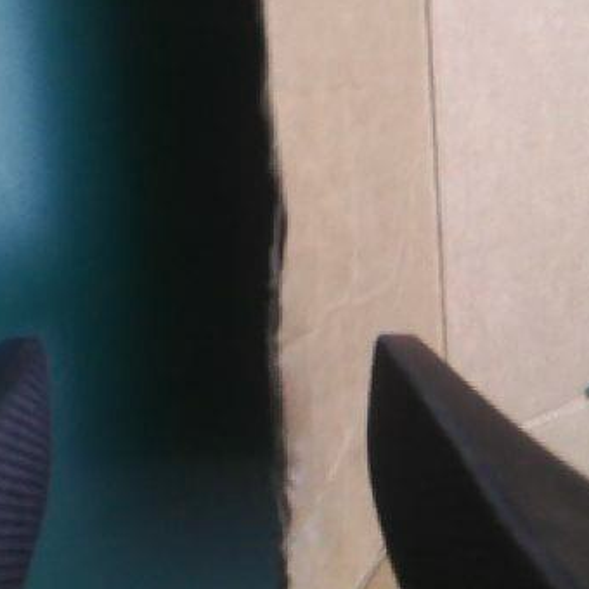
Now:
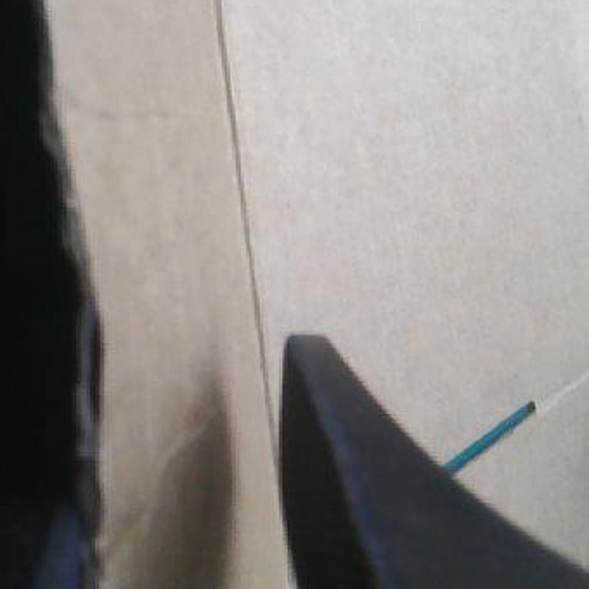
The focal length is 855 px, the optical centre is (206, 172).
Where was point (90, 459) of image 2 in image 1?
on the gripper
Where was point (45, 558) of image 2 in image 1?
on the gripper
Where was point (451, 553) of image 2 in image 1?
on the gripper
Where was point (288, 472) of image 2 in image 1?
on the gripper
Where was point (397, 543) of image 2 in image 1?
on the gripper
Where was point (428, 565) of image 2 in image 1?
on the gripper
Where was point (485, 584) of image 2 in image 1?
on the gripper
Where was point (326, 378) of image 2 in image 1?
on the gripper
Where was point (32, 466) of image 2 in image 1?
on the gripper
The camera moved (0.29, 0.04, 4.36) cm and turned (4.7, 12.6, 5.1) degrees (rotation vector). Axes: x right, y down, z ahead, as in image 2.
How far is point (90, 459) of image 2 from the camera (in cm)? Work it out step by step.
In image 1: it moves with the camera, so can't triangulate
Depth ≈ 8.4 cm
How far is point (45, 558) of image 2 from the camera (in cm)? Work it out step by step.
In image 1: it moves with the camera, so can't triangulate
Depth ≈ 6.8 cm
